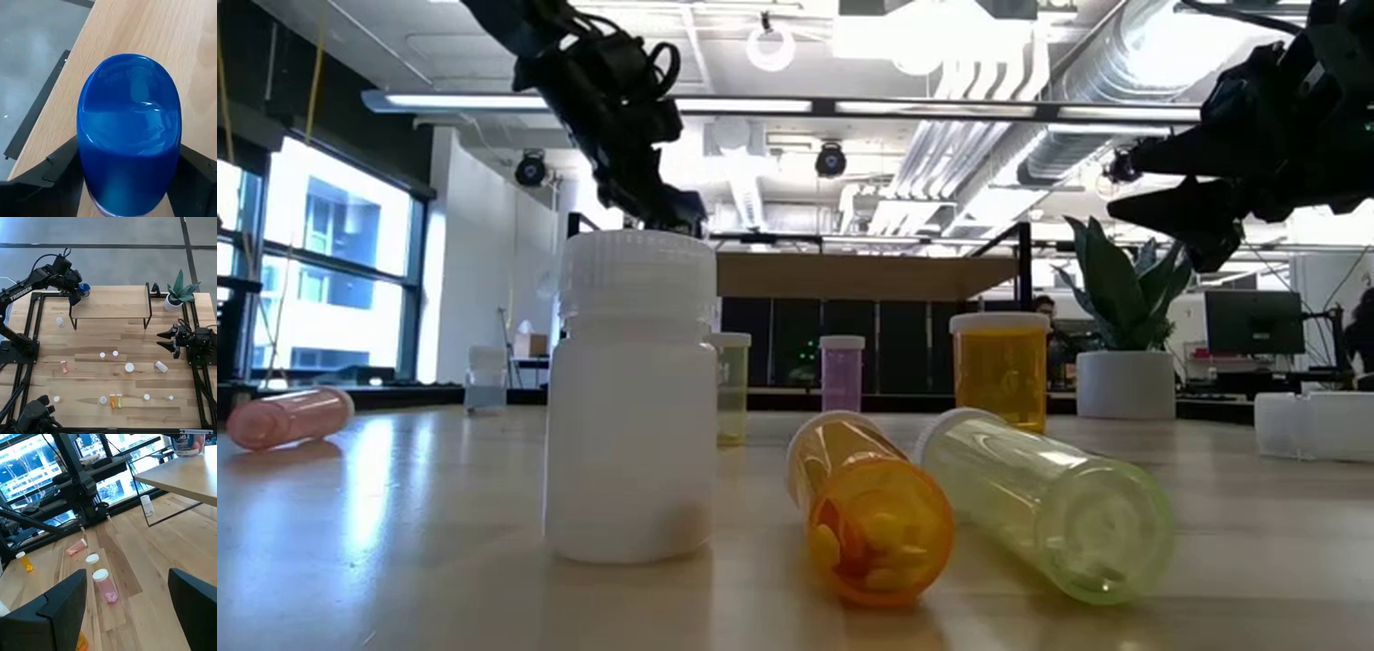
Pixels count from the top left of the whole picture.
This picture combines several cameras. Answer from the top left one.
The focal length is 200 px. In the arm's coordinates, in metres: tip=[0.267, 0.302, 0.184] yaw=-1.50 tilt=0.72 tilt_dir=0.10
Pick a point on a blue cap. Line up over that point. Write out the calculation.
Blue cap: at (128, 130)
Where the gripper would land: (125, 144)
Gap right in the image: about -0.001 m
Gap up in the image: about -0.003 m
Image right, in the arm's axes = (cos(yaw), sin(yaw)) = (cos(-1.50), sin(-1.50)) = (0.071, -0.997)
Image up, in the arm's axes = (-sin(yaw), cos(yaw)) = (0.997, 0.071)
Move = gap right * image right + gap up * image up = -0.001 * (0.071, -0.997) + (-0.003) * (0.997, 0.071) = (-0.003, 0.001) m
Target = tip + move = (0.267, 0.302) + (-0.003, 0.001) = (0.264, 0.303) m
Length of the move = sqrt((-0.003)^2 + 0.001^2) = 0.003 m
Lined up before moving (within 0.02 m)? 0.003 < 0.02, so yes
